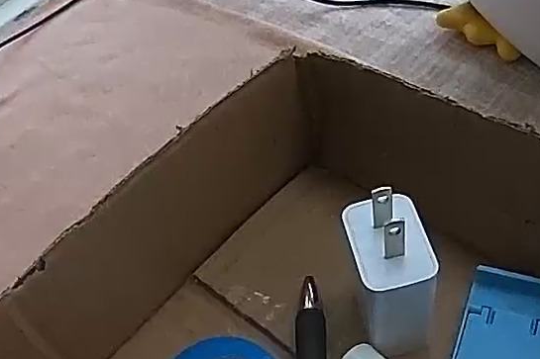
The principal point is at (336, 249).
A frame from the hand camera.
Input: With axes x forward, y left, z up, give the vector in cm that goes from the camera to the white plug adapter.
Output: (18.6, -1.4, -0.2)
